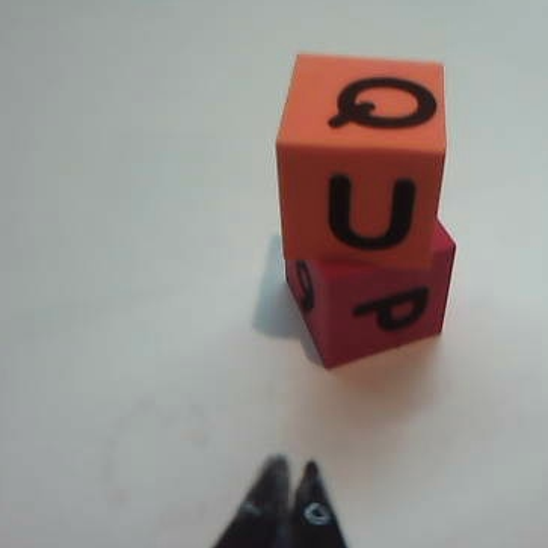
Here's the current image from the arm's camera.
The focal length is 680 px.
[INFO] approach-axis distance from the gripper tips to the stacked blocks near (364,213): 13.1 centimetres.
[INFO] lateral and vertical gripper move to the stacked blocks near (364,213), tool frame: 0.9 centimetres to the right, 2.9 centimetres down.
